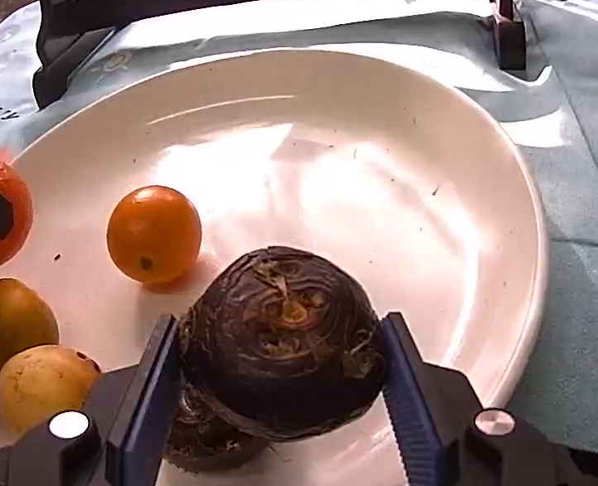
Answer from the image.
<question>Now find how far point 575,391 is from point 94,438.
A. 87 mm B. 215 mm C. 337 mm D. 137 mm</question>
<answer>D. 137 mm</answer>
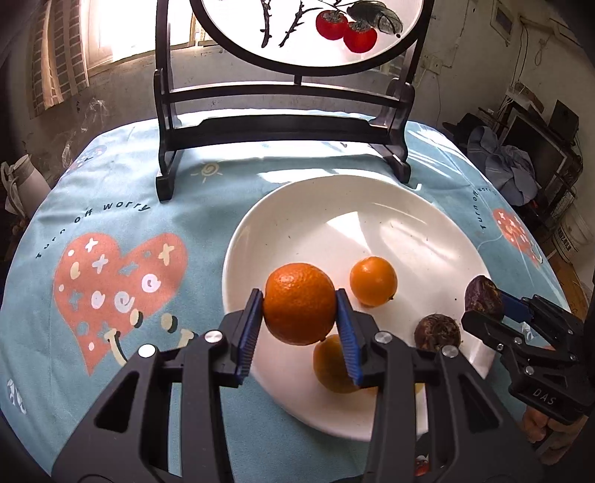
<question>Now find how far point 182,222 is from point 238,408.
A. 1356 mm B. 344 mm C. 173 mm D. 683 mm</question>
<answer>C. 173 mm</answer>
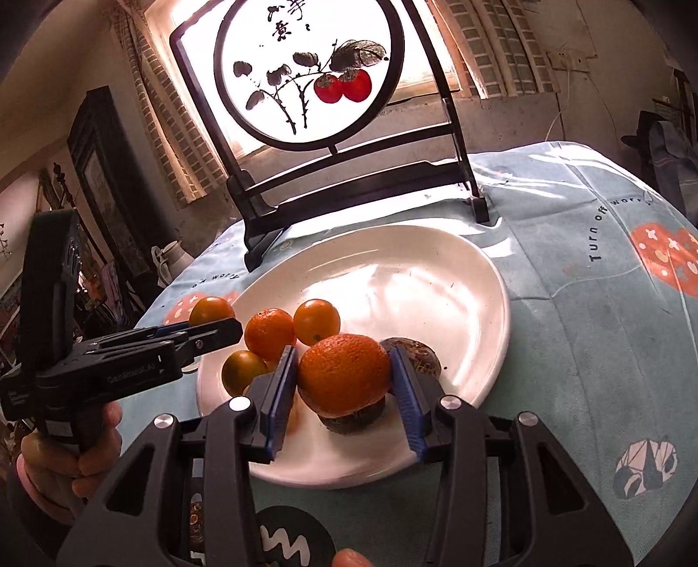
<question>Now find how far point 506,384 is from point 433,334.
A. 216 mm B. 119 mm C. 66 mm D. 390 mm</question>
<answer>C. 66 mm</answer>
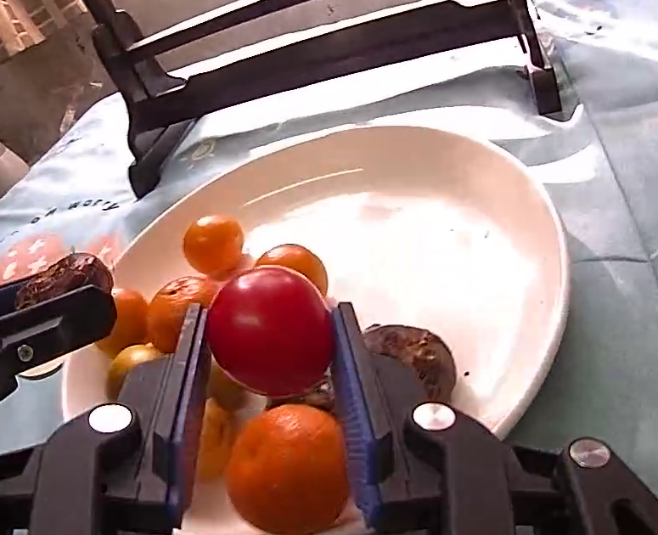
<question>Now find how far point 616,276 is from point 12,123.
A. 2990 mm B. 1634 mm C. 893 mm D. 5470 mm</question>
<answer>B. 1634 mm</answer>
